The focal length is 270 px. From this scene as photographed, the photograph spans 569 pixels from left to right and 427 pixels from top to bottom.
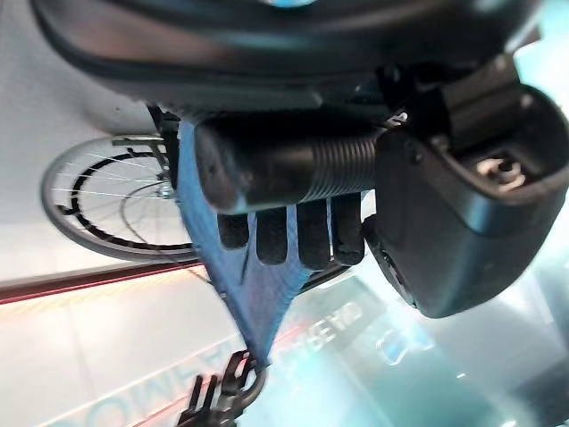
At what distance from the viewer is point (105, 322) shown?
1075 millimetres

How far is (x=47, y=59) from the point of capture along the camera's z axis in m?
0.571

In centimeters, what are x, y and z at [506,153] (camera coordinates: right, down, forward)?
(4.4, -1.2, 5.1)

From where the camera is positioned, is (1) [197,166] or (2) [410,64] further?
(1) [197,166]

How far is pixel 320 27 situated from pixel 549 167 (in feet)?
0.158

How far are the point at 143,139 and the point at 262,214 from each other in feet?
2.574

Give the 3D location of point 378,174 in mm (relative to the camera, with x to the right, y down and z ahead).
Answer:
(26, -11, 73)

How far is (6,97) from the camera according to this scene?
22.45 inches

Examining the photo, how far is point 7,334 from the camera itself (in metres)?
0.901

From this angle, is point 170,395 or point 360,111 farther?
point 170,395

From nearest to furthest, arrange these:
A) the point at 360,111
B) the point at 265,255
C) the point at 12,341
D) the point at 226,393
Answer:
the point at 360,111
the point at 265,255
the point at 226,393
the point at 12,341

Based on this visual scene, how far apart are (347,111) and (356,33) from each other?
2.5cm

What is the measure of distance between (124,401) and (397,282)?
3.808 ft

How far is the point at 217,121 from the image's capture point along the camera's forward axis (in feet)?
0.238

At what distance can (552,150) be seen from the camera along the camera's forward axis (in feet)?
0.156

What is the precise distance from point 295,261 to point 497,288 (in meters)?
0.137

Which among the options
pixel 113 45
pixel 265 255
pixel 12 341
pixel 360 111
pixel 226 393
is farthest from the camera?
pixel 12 341

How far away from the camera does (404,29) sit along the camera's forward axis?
4.5 centimetres

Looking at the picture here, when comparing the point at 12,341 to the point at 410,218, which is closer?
the point at 410,218

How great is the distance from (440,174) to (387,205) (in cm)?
2.1

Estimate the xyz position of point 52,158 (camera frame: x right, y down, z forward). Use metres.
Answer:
(-0.563, -0.133, 0.692)

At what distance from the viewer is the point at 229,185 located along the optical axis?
7.1 cm

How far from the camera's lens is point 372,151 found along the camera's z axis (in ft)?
0.258
